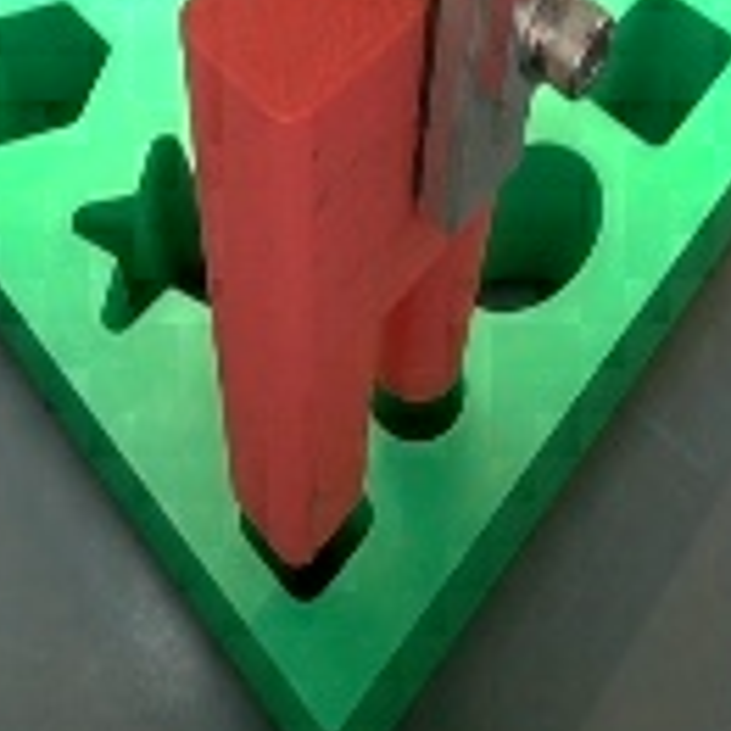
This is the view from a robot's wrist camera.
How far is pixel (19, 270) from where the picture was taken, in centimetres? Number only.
24.8
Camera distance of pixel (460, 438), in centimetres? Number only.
22.5
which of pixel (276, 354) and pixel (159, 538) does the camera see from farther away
pixel (159, 538)
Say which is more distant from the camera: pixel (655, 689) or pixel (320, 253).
pixel (655, 689)
